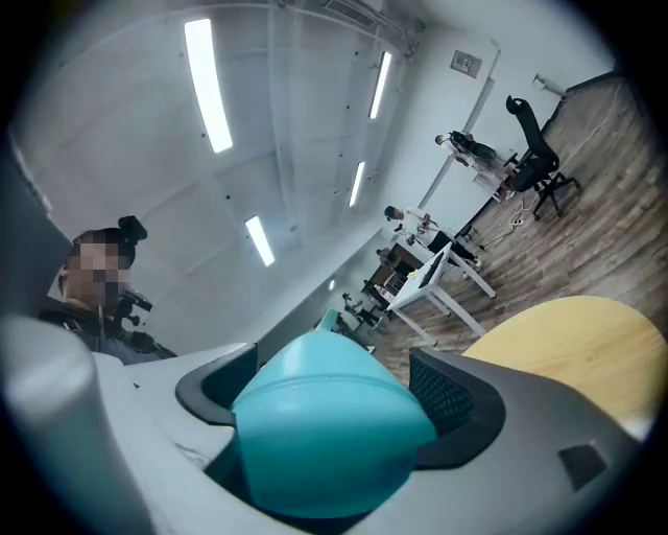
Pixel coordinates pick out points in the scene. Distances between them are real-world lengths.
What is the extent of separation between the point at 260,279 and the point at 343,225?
3.388 m

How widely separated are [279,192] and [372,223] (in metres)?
3.966

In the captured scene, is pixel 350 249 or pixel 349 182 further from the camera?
pixel 350 249

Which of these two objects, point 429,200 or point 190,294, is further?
point 429,200

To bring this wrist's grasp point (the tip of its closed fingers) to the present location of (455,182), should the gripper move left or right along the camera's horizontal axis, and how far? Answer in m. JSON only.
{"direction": "right", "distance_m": 3.172}

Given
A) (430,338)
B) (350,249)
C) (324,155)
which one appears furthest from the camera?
(350,249)

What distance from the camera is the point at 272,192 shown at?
3.051 meters

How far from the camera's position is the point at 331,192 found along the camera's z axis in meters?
4.259

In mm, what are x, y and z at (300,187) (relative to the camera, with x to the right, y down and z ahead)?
(-729, -1825, 3359)

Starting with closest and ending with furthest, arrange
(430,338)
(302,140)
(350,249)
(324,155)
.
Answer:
(430,338), (302,140), (324,155), (350,249)

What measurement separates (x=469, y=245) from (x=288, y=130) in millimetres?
4328

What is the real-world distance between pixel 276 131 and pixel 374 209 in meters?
4.450

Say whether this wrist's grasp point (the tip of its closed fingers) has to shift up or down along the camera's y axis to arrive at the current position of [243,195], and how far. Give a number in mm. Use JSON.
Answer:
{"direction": "up", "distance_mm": 1414}

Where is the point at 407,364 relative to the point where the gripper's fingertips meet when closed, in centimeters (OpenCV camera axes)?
(117.1, 143.8, 197.0)

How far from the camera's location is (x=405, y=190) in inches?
171.10

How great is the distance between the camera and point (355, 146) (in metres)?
3.433

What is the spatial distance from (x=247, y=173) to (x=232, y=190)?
412 mm

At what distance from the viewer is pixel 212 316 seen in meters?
3.557

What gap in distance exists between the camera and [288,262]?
15.558ft

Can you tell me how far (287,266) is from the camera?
4.698m

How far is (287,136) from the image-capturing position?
2164 millimetres

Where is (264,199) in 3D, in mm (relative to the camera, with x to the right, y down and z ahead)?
(-1412, -1431, 3020)

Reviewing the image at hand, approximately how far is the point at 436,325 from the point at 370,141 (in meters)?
4.591

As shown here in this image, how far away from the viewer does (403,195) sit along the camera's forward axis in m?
4.510

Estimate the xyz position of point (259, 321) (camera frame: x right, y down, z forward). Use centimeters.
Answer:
(-197.2, 146.9, 395.9)

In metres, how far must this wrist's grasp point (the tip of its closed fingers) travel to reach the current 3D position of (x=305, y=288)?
4.566

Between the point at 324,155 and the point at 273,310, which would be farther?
the point at 273,310
